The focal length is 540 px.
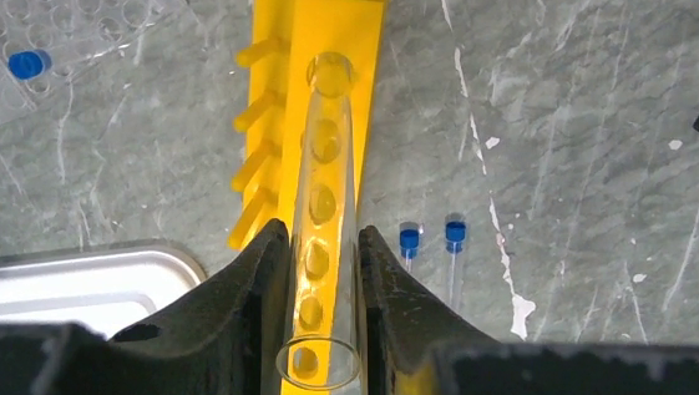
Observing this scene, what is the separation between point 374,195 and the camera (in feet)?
1.174

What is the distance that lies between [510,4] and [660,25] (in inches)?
3.46

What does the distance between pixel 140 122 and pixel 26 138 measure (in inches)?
3.26

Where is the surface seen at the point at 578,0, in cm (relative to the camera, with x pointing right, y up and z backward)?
(13.2, 11.3, -30.1)

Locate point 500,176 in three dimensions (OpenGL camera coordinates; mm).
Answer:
(97, 14, -346)

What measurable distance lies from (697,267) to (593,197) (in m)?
0.090

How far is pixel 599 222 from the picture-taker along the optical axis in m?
0.353

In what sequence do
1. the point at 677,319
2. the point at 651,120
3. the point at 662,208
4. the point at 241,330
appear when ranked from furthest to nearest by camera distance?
the point at 677,319 → the point at 662,208 → the point at 651,120 → the point at 241,330

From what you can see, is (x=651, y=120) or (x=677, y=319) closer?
(x=651, y=120)

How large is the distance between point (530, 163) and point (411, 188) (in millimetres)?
77

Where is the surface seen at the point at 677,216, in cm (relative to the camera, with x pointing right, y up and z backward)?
(21.3, -1.2, -34.7)

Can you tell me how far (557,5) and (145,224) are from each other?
0.304m

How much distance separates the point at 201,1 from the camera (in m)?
0.317

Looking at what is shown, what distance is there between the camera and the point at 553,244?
1.188 ft

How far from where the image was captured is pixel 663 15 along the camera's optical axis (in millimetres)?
301

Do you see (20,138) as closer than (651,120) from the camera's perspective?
No

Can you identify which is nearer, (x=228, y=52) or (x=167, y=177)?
(x=228, y=52)

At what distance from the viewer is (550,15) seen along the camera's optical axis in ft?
1.003

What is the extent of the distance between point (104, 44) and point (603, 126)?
314 mm

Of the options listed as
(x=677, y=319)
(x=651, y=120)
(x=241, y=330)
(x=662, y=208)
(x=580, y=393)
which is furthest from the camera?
(x=677, y=319)

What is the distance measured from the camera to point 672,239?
0.354 meters

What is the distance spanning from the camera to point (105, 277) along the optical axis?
1.248 feet

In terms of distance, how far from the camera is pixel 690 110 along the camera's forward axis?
32.0cm
